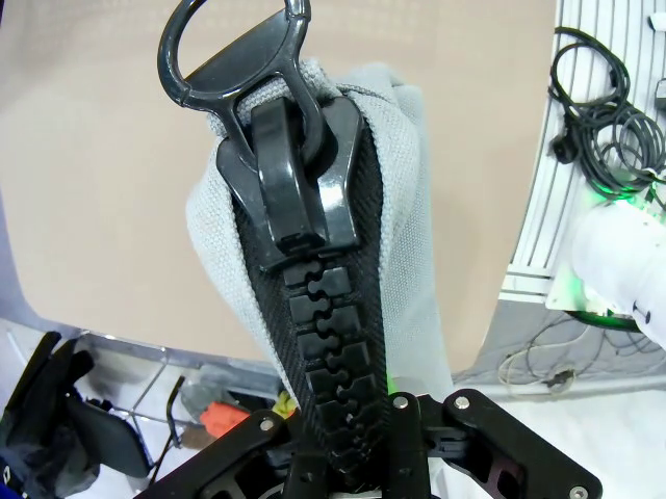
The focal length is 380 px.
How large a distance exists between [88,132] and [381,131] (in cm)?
35.3

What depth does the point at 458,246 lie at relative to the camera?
14.01 inches

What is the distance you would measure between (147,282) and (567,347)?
1.696 meters

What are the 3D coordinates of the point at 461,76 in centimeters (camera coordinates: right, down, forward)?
(10.9, -15.6, 29.1)

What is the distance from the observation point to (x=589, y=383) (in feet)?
4.999

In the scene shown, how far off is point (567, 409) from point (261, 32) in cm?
195.1

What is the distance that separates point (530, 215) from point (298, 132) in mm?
493

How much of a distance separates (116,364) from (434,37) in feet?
6.140

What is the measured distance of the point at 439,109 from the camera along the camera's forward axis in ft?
0.995

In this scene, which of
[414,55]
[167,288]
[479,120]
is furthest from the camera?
[167,288]

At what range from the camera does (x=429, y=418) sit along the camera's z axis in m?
0.104

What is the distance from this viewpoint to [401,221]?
0.104 m

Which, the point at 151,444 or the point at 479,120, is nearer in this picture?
the point at 479,120

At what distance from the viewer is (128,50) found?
27.9 centimetres

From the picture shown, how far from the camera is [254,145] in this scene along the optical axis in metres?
0.080

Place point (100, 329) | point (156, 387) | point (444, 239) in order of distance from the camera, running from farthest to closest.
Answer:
point (156, 387), point (100, 329), point (444, 239)

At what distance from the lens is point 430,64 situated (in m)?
0.288

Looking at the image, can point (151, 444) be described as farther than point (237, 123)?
Yes

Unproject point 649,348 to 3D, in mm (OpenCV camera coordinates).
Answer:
(1644, 487, 1440)

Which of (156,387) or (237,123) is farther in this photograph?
(156,387)

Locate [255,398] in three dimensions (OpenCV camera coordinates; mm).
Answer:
(-325, 582, 1440)

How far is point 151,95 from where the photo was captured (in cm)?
29.8

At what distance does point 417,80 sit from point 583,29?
1.048ft
